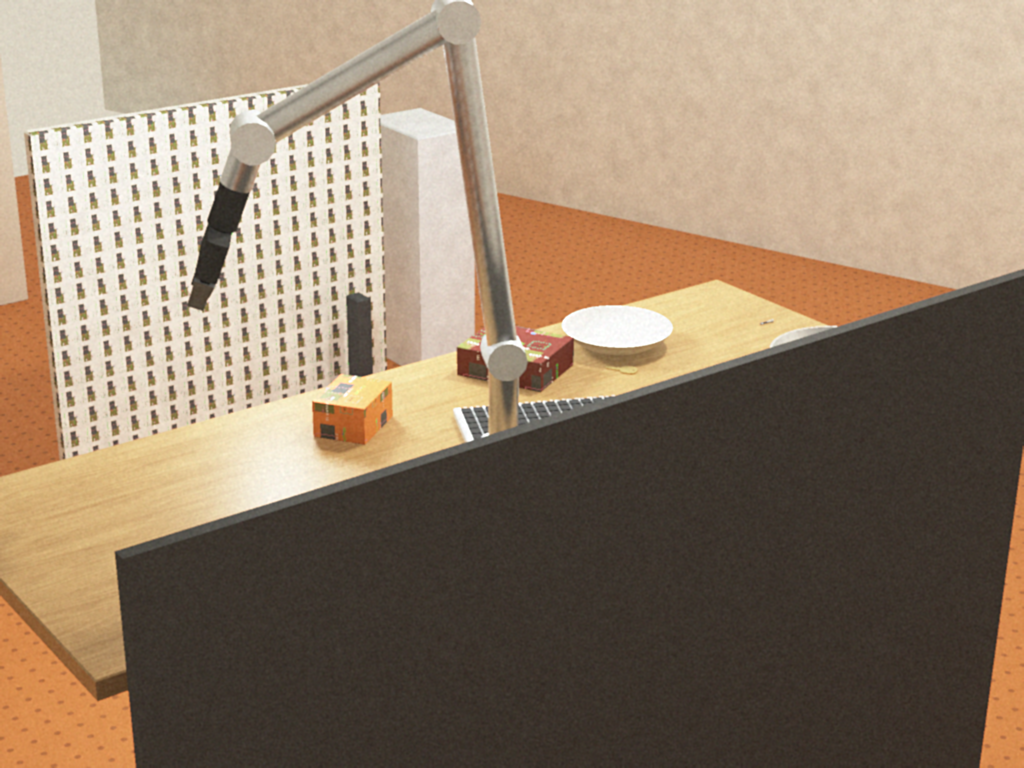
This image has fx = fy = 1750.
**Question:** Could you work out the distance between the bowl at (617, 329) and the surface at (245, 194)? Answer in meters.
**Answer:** About 0.91 m.

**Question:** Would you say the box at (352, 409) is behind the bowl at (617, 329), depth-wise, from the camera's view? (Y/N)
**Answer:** N.

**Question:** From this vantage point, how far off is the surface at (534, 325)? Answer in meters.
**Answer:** About 5.53 m.

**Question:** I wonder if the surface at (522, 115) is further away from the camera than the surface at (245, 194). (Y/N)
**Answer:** Y.

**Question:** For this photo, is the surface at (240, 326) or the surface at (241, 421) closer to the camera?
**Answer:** The surface at (241, 421).

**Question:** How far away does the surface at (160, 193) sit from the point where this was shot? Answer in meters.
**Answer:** About 4.00 m.

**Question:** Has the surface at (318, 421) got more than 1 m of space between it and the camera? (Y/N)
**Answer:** Y.

